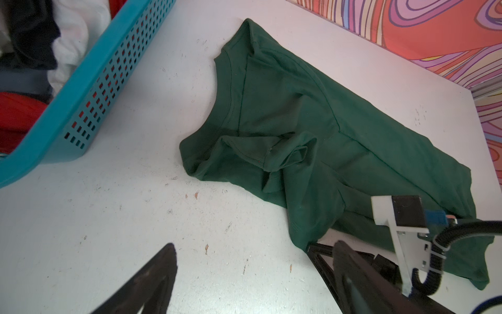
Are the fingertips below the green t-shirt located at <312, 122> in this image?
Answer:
yes
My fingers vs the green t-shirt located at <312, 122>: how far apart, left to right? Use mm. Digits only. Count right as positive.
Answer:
112
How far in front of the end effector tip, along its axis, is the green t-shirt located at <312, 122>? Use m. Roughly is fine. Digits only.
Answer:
0.24
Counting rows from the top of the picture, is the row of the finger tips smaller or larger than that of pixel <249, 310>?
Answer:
smaller
